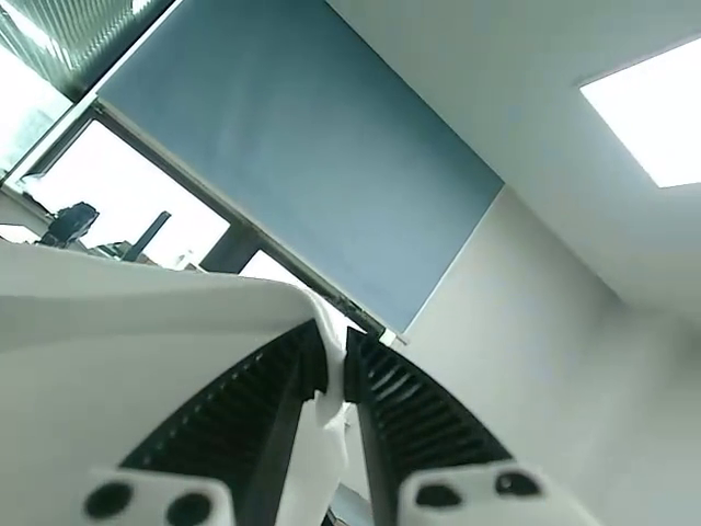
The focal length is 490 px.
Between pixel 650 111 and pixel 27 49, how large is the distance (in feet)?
7.631

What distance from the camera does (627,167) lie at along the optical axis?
82.72 inches

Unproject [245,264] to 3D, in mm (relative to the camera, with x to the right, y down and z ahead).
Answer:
(-587, 6, 2529)

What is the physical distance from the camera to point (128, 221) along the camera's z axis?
240.0 cm

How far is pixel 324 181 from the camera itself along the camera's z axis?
241.8 cm

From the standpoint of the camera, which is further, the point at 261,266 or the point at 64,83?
the point at 261,266

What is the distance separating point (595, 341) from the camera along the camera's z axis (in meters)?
3.188

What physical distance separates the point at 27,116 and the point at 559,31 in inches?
85.42

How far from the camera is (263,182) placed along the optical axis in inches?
91.57

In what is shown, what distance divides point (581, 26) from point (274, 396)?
195.2 cm

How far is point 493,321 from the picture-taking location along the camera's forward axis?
2954 mm

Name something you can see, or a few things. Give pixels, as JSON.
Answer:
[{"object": "cloth", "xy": [131, 328]}]

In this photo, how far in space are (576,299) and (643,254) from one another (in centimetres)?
62.9

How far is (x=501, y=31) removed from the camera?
1899mm

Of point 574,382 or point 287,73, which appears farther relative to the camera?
point 574,382

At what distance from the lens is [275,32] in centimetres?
227.0

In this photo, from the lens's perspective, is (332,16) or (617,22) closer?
(617,22)

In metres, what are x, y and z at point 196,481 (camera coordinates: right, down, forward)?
(-0.023, 0.030, 0.068)
